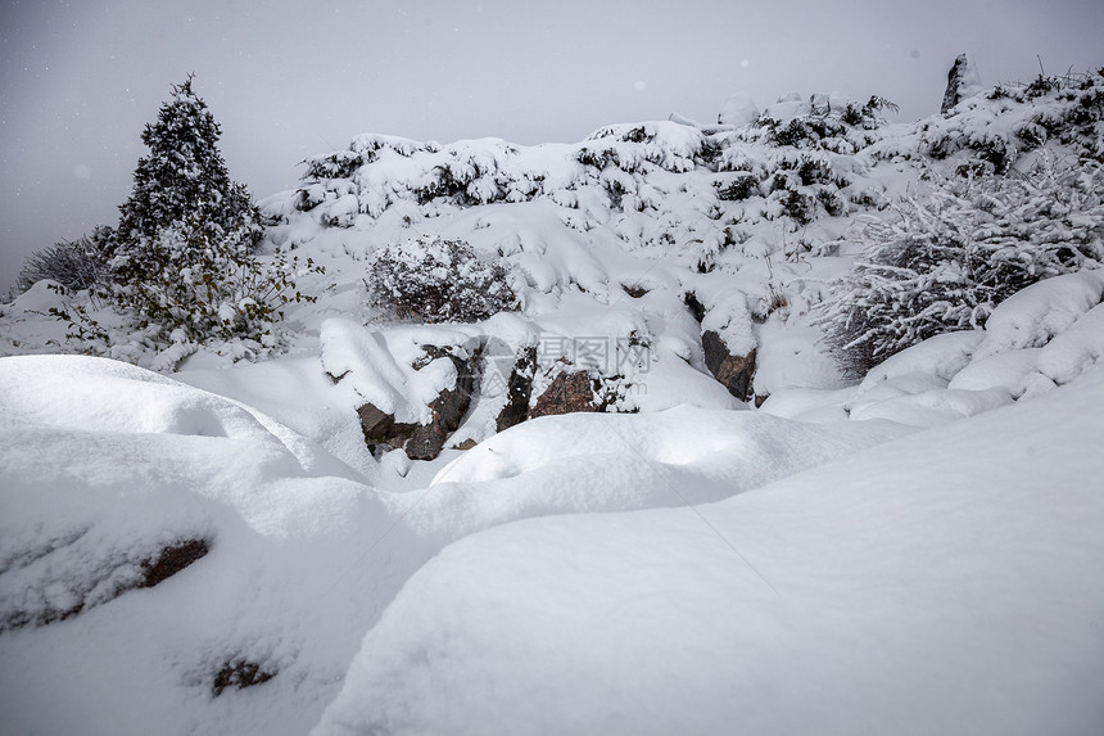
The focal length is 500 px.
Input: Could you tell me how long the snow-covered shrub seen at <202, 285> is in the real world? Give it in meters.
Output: around 1.52 m
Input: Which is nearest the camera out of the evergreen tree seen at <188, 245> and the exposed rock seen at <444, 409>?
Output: the exposed rock
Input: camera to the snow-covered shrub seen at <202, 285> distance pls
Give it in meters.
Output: around 4.00 m
